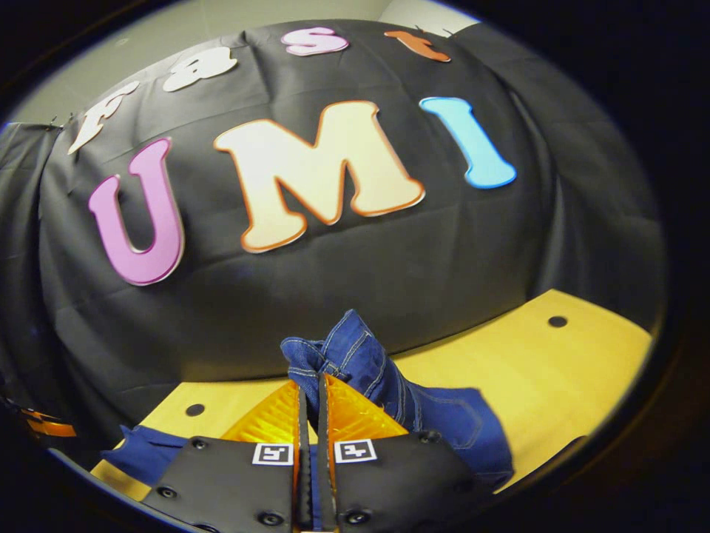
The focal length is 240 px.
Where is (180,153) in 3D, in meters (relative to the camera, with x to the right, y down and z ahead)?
(-0.277, -0.221, 0.268)

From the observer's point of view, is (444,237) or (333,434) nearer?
(333,434)

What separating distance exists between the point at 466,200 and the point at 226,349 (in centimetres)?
54.9

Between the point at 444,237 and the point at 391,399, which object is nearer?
the point at 391,399

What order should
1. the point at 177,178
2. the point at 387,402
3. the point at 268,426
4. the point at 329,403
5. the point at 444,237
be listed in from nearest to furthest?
the point at 268,426 < the point at 329,403 < the point at 387,402 < the point at 177,178 < the point at 444,237

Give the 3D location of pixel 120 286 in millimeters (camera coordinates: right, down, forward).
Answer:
(-428, 39, 271)

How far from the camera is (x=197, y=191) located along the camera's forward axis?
0.292m

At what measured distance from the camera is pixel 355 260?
1.229 feet

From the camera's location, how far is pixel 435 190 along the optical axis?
0.384 meters

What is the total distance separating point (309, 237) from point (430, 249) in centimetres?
21.0

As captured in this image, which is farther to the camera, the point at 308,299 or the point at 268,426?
the point at 308,299

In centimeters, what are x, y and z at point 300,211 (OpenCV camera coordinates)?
(-7.9, -9.5, 33.9)

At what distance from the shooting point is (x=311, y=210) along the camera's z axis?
1.122 feet

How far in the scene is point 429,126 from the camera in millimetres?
362

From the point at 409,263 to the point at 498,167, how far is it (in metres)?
0.328

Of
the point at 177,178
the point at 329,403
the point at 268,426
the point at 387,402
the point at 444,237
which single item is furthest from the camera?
the point at 444,237

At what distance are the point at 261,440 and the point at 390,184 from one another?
38.8cm

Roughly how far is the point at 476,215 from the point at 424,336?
0.289m

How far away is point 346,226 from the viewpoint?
0.358m

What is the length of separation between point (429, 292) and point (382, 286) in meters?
0.096

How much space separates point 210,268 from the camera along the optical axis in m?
0.323

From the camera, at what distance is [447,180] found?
0.386 metres

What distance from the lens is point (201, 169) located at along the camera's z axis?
286mm
